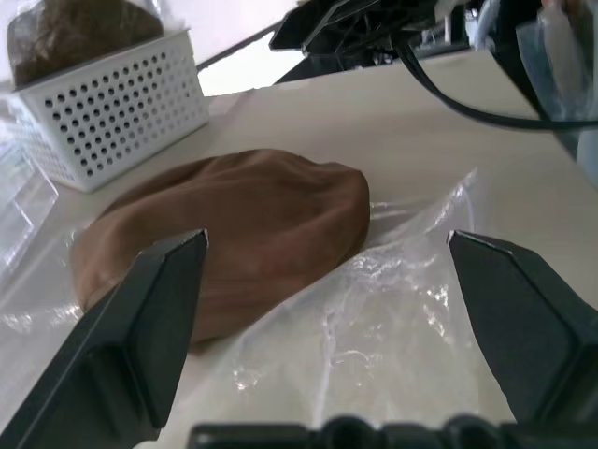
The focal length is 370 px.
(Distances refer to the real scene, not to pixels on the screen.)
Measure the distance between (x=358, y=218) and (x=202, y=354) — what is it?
4.62 inches

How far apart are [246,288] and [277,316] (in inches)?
0.96

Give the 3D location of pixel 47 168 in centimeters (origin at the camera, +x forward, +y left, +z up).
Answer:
(39.6, 27.4, 6.2)

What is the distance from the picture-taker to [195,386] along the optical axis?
0.181 meters

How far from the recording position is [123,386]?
0.210ft

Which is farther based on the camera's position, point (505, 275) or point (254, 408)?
point (254, 408)

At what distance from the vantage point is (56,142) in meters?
0.357

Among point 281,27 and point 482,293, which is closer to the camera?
point 482,293

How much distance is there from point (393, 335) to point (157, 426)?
138mm

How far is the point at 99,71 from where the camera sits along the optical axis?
1.243ft

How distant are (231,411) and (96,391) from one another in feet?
0.406

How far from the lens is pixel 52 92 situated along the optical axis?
0.349 meters

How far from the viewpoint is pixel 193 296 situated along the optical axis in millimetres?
90

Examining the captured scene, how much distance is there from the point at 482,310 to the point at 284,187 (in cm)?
17.1

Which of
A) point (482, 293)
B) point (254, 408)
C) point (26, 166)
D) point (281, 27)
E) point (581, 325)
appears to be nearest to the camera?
point (581, 325)

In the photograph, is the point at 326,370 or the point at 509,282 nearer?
the point at 509,282

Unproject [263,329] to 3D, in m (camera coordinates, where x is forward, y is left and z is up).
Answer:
(0.200, 0.019, -0.057)

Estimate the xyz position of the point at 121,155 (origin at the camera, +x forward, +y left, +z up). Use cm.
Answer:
(41.3, 20.1, 7.9)

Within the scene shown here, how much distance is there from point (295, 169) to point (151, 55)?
285 millimetres

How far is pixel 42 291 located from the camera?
0.853 ft

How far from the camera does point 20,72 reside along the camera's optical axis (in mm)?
368

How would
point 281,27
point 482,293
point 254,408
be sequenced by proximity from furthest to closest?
point 281,27, point 254,408, point 482,293

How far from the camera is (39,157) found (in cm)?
38.9
